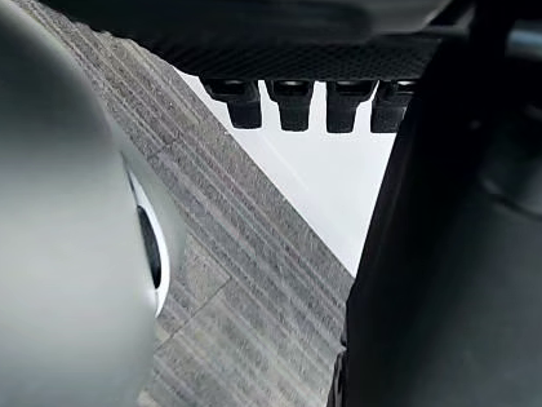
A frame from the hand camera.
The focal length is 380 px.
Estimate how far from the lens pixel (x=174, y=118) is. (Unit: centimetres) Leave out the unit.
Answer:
61.1
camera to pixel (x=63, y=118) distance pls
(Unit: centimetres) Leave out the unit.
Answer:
7.8
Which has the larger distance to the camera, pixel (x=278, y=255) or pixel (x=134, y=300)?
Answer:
pixel (x=278, y=255)
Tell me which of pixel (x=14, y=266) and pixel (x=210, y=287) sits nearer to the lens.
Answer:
pixel (x=14, y=266)
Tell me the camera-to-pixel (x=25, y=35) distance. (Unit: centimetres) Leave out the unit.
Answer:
7.9
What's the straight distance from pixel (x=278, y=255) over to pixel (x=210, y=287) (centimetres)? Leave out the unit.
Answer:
11.3
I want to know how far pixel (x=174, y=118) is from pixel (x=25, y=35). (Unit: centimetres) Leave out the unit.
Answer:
55.0
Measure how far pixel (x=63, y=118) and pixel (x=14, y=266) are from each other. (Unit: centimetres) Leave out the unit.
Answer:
3.0
